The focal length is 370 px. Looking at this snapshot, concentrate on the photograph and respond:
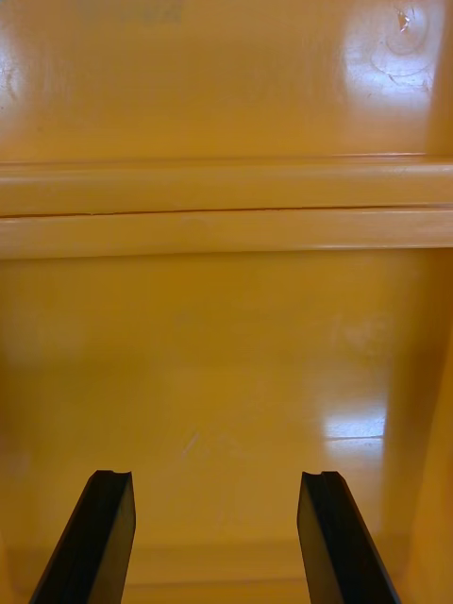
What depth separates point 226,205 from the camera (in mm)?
135

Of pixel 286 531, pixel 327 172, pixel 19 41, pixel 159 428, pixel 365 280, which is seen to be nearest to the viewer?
pixel 327 172

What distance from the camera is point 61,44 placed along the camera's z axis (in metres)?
0.17

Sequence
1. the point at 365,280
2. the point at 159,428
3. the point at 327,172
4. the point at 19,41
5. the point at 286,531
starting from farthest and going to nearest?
the point at 286,531
the point at 159,428
the point at 365,280
the point at 19,41
the point at 327,172

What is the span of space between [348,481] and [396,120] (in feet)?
0.76

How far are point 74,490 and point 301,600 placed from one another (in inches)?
7.84

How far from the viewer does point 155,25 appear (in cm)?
16.9

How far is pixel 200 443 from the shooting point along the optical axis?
0.802ft

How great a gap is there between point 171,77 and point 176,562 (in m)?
0.32

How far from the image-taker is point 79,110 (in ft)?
0.59

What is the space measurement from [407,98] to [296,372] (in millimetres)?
159

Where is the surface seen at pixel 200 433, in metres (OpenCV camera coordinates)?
(-0.012, 0.086, 0.242)

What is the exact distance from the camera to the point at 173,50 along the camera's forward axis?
0.568ft

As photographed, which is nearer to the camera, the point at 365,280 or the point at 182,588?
the point at 365,280

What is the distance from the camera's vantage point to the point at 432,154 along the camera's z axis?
0.19m

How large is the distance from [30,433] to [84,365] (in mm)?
63

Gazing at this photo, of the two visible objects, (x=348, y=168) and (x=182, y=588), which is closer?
(x=348, y=168)

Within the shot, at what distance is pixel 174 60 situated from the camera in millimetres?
175

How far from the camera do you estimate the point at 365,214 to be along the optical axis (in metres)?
0.14

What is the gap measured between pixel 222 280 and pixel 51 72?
0.431ft

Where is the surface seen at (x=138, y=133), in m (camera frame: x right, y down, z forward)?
(-0.040, -0.084, 0.184)

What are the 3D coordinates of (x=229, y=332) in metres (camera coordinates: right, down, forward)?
(0.007, 0.018, 0.220)

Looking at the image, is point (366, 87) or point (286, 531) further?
point (286, 531)
